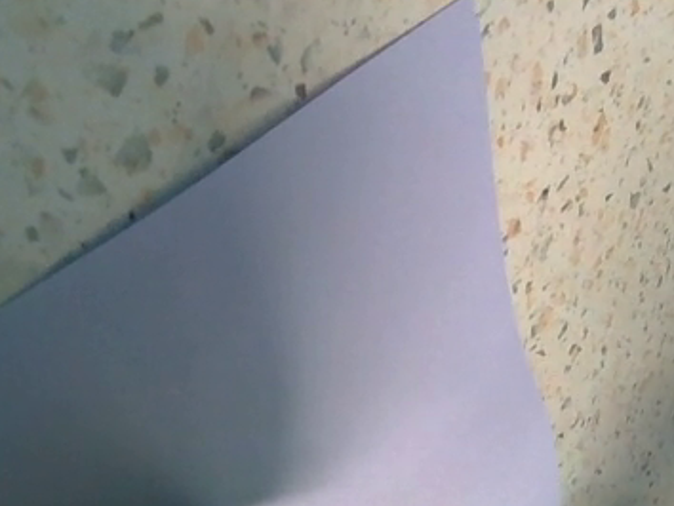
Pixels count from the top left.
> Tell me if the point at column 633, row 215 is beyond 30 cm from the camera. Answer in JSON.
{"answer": false}
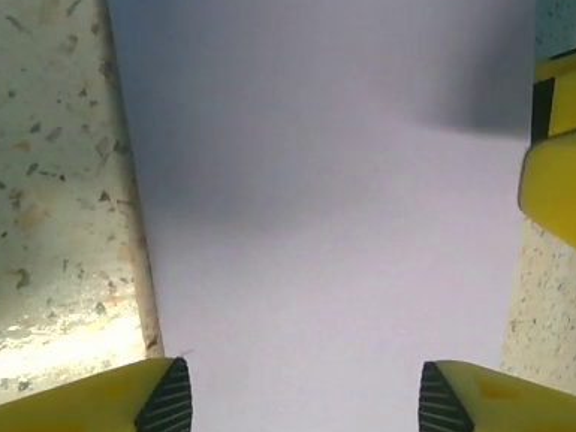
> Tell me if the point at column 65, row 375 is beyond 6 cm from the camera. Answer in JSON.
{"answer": true}
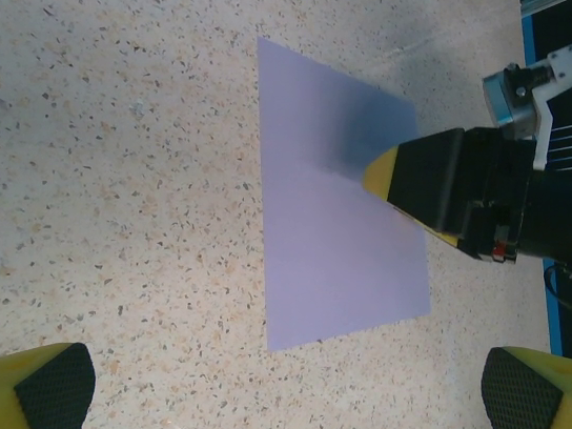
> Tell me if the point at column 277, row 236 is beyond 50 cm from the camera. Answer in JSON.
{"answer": false}
